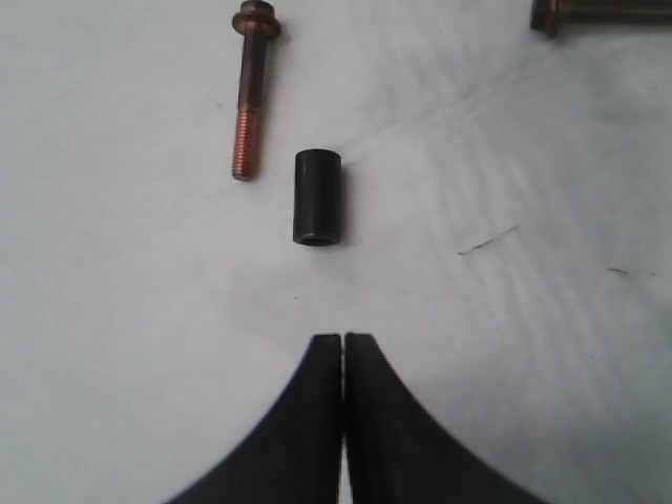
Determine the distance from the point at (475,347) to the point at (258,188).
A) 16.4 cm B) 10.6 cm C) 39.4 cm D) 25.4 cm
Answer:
B)
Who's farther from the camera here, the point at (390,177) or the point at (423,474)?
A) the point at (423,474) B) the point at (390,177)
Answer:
B)
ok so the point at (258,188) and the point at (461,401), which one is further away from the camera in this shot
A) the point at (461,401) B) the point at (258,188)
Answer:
B)
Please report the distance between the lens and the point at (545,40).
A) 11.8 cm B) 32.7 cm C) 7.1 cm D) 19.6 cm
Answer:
D)
